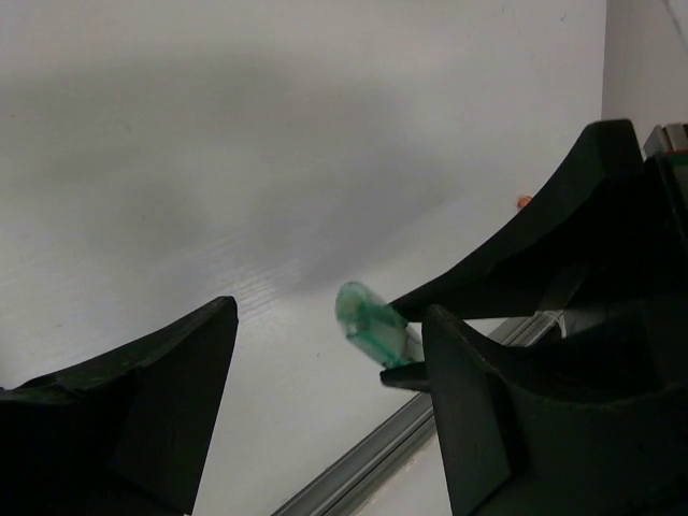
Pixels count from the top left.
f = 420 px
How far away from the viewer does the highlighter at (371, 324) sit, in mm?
155 millimeters
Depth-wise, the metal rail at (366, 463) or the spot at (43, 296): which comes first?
the spot at (43, 296)
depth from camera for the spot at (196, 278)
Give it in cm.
26 centimeters
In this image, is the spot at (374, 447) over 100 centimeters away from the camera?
no
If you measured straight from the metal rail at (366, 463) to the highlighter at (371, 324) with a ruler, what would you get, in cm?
30 centimeters
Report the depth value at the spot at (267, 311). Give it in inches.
12 inches
